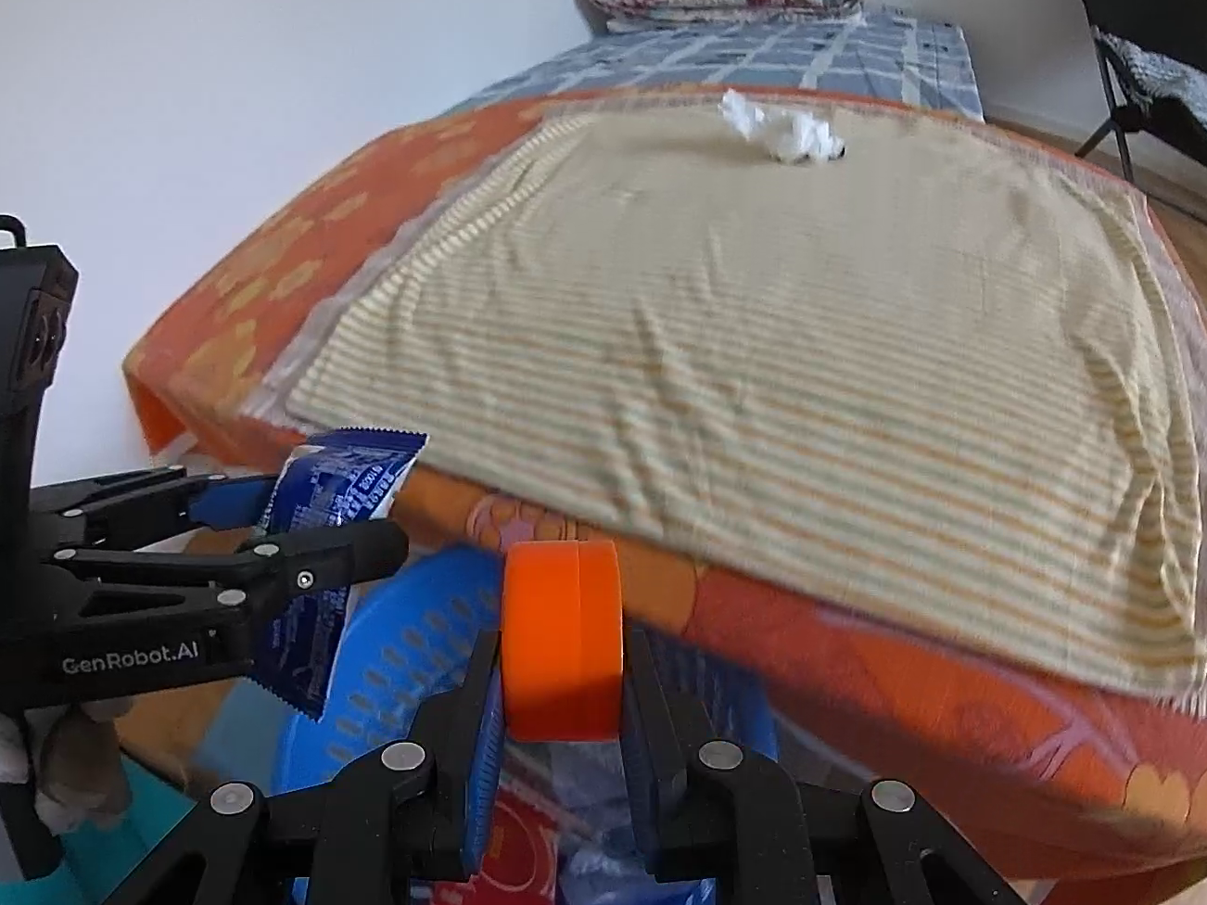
> Is the orange bottle cap @ (563, 636) too wide for gripper fingers that max out at 35 millimeters?
No
> If the orange bottle cap @ (563, 636) had to go to where the red packet @ (500, 885) is, what would the move be in the camera's left/right, up/down and forward/back directions?
37 millimeters left, then 206 millimeters down, then 182 millimeters forward
